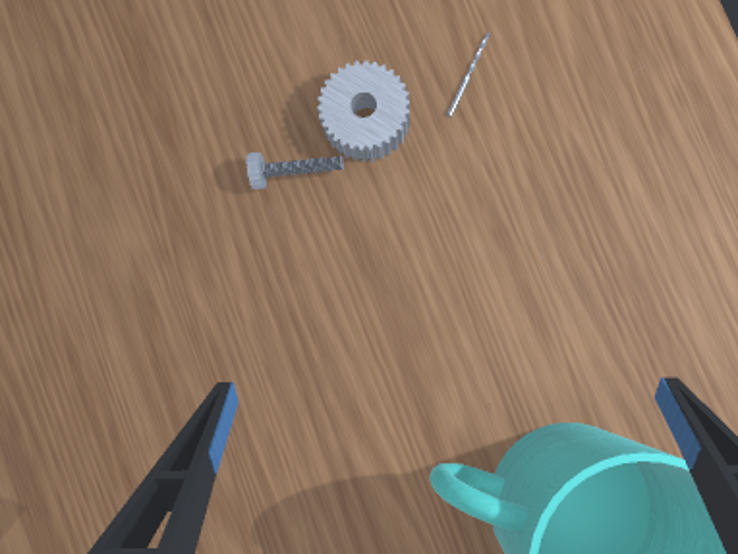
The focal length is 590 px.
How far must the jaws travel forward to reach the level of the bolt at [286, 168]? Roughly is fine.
20 cm forward.

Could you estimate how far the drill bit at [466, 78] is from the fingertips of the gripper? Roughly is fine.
24 cm from the fingertips.

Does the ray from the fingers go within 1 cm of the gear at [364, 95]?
No.

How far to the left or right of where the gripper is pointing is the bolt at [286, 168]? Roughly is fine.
7 cm left.

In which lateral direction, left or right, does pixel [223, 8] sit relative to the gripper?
left

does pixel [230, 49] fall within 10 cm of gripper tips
No.

